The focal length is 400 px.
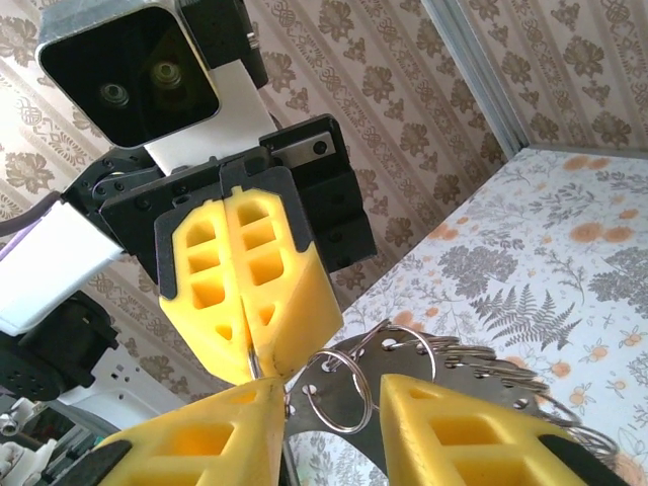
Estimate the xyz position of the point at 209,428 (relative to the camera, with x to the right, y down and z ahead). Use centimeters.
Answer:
(-2.1, 3.4, 7.1)

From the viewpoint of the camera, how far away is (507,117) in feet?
2.72

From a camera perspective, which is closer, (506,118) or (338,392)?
(338,392)

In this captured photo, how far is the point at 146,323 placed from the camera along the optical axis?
766 mm

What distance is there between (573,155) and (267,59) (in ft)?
1.88

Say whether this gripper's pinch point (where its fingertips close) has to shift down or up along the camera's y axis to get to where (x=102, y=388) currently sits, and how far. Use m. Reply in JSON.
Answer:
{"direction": "down", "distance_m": 0.114}

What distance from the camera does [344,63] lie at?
2.403 feet

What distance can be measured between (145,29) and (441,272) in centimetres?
65.2

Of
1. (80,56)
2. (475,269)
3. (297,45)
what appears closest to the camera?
(80,56)

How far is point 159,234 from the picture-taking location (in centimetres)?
13.6

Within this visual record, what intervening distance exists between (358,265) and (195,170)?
721 mm

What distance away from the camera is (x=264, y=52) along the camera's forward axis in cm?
68.9

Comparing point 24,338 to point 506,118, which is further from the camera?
point 506,118

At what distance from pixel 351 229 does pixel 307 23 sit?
64.4 cm

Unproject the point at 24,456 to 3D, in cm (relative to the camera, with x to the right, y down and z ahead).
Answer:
(-91.2, 64.4, 118.3)

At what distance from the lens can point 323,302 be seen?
4.77 inches

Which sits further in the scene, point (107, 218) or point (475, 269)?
point (475, 269)

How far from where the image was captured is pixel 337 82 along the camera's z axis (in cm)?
73.9

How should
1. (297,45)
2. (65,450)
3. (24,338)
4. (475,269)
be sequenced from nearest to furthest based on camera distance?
(24,338) < (475,269) < (297,45) < (65,450)

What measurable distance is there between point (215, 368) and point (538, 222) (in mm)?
646

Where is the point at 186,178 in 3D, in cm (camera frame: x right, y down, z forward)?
(-5.4, -2.5, 15.3)

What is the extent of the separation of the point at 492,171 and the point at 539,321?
475mm

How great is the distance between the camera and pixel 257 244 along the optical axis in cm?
12.9

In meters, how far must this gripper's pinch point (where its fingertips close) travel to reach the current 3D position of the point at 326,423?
0.02

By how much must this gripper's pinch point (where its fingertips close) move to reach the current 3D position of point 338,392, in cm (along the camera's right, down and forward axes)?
(0.2, 0.8, 2.1)

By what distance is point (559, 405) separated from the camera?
0.41m

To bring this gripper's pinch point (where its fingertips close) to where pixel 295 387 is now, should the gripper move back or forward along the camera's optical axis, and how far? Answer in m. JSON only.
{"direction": "forward", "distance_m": 0.022}
